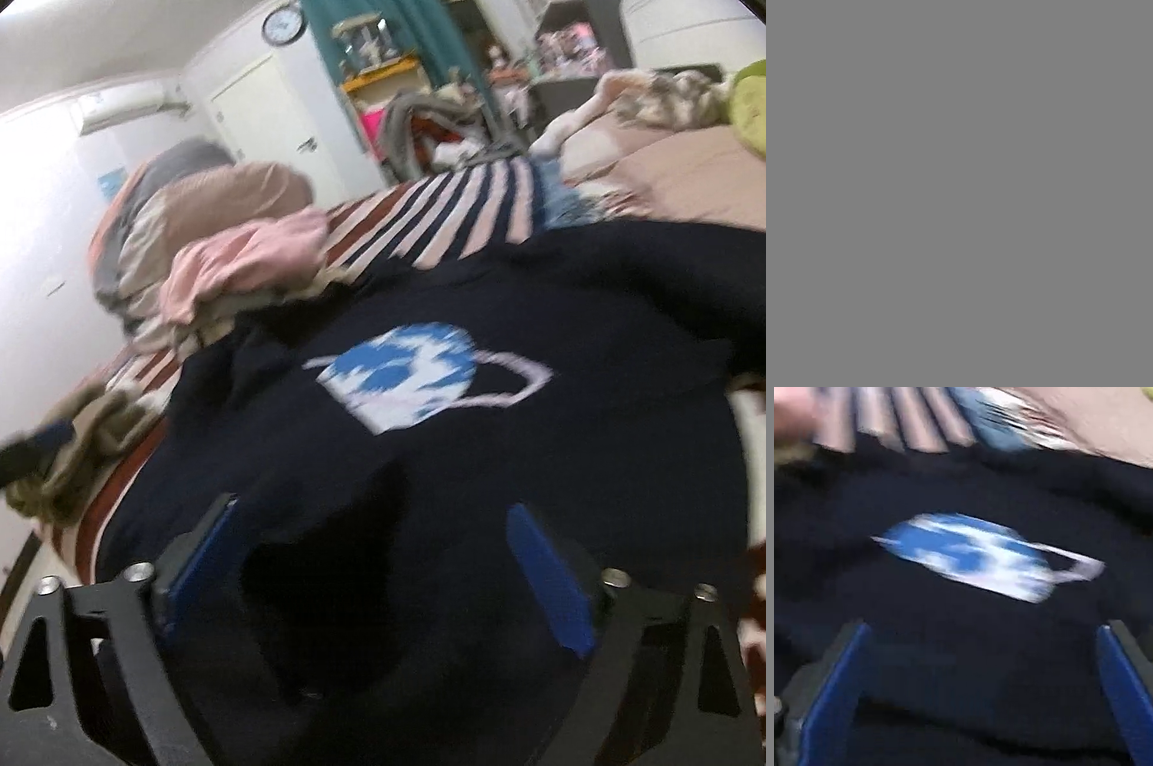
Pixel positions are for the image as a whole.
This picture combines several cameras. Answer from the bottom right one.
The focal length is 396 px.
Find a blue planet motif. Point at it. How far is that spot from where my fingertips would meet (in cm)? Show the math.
Where the fingertips would meet: at (984, 625), depth ≈ 13.1 cm
Blue planet motif: at (987, 554), depth ≈ 37.4 cm
Ahead = object depth - fingertip depth = 37.4 - 13.1 = 24.3 cm
Right of the fingertips ≈ 0.3 cm
Down from the fingertips ≈ -0.4 cm
Distance = √(ahead² + right² + down²) = √(24.3² + 0.3² + (-0.4)²) = 24.3 cm
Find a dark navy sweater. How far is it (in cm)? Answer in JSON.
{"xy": [833, 552], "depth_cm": 31.3}
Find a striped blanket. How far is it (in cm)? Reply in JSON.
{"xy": [891, 390], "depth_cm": 76.9}
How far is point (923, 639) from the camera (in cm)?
26.8
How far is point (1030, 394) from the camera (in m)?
0.860
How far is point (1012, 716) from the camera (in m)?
0.231
